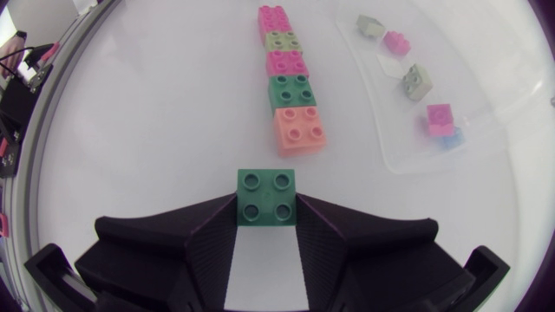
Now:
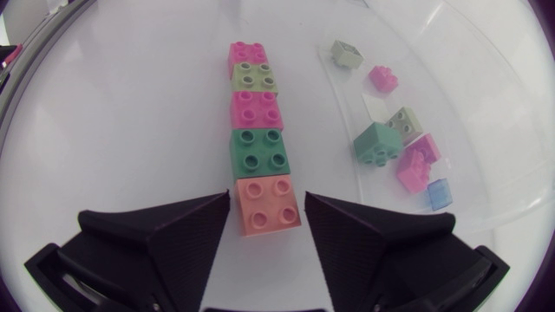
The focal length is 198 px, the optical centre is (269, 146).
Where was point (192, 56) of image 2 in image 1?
[227, 32]
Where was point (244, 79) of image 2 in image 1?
[275, 42]
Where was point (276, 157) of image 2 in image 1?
[304, 92]
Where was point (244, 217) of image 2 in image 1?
[282, 137]
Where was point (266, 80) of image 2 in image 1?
[292, 42]
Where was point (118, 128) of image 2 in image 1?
[172, 89]
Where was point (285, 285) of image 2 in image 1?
hidden
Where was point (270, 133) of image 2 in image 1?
[298, 77]
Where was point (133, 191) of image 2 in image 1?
[190, 132]
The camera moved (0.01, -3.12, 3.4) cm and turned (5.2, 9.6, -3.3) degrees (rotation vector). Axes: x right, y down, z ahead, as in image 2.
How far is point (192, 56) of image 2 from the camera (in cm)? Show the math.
Match in image 1: (227, 32)
Lens distortion: too large to triangulate
Depth by eye ~ 16.7 cm
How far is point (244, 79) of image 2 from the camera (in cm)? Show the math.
Match in image 1: (275, 42)
Lens distortion: too large to triangulate
Depth by eye ~ 14.3 cm
